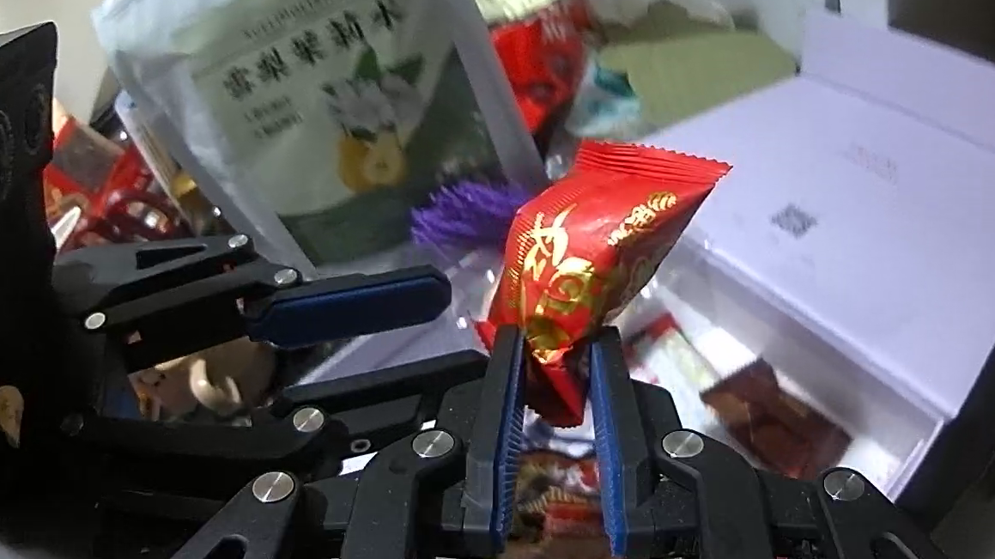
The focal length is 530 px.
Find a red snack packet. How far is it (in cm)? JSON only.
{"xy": [594, 236], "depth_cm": 11.3}
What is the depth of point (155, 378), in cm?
30.1
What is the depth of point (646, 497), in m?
0.073
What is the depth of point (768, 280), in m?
0.202
